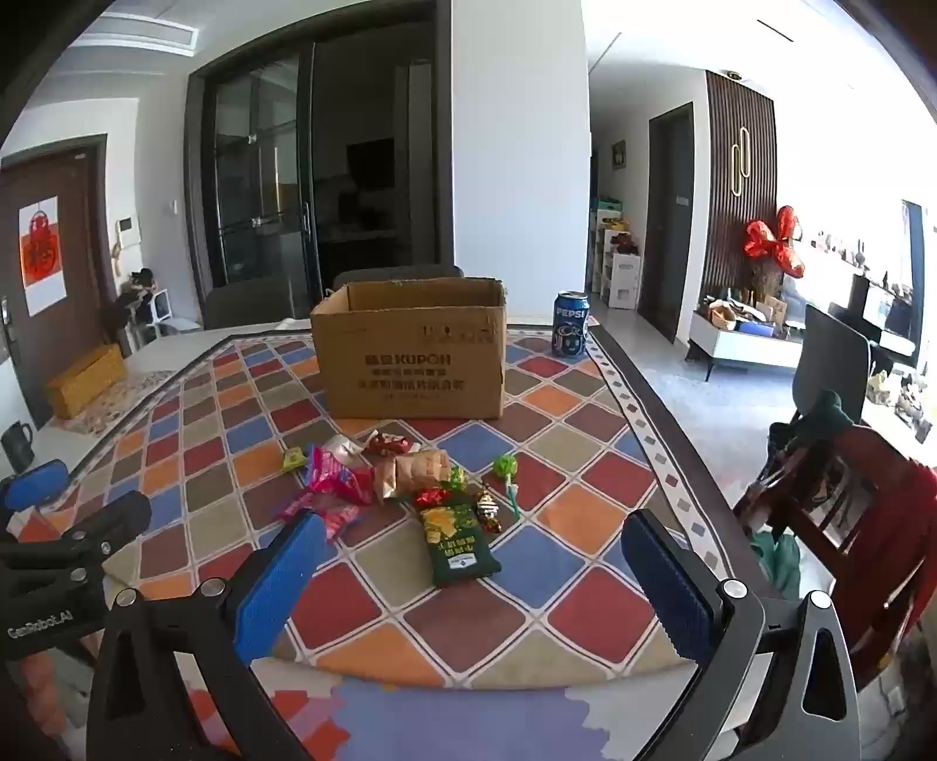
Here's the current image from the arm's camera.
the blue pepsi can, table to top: 110 millimeters
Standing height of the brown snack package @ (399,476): 41 millimeters
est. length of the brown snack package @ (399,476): 76 millimeters
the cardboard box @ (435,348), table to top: 148 millimeters
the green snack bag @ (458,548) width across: 47 millimeters
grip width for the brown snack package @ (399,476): 34 millimeters
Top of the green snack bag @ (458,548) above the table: 22 millimeters
